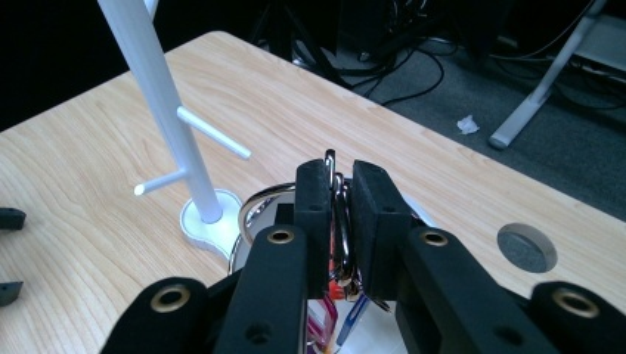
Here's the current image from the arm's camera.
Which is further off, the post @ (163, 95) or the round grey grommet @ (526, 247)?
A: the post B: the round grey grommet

B

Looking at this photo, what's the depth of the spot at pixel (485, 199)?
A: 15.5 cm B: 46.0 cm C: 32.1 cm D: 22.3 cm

C

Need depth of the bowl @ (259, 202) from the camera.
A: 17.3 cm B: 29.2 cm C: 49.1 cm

A

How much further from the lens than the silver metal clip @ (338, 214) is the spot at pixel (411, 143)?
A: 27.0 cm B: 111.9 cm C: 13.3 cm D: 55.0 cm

A

